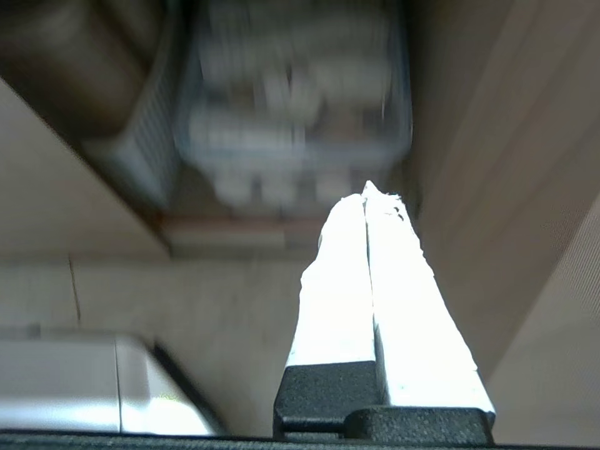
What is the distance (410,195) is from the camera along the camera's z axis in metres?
0.63

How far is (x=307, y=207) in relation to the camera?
67.4cm

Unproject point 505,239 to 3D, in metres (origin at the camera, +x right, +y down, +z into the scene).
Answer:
(0.154, 0.011, 0.290)

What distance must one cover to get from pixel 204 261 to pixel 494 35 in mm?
635

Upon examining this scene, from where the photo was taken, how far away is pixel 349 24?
62.1cm

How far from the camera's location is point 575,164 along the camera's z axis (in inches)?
7.81

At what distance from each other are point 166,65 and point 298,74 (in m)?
0.21

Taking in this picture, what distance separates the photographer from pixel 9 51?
48.1cm

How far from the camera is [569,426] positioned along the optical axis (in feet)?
0.73

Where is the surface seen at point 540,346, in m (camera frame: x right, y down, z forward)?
(0.157, 0.080, 0.250)

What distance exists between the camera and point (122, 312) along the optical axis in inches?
29.96

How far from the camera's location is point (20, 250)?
0.73m

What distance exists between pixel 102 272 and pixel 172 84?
15.17 inches

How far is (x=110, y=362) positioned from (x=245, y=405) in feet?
0.93

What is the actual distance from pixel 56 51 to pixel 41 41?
1.7cm

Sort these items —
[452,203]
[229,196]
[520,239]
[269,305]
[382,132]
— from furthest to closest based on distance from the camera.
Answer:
[269,305]
[229,196]
[382,132]
[452,203]
[520,239]

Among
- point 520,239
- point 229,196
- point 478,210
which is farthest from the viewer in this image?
point 229,196

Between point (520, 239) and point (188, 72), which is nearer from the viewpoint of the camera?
point (520, 239)

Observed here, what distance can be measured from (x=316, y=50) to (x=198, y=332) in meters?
0.52

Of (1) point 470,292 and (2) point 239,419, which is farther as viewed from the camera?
(2) point 239,419

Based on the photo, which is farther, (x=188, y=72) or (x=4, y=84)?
(x=188, y=72)

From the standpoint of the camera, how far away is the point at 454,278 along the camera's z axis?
0.43 meters

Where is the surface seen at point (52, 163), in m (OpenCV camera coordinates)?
(-0.277, -0.069, 0.474)
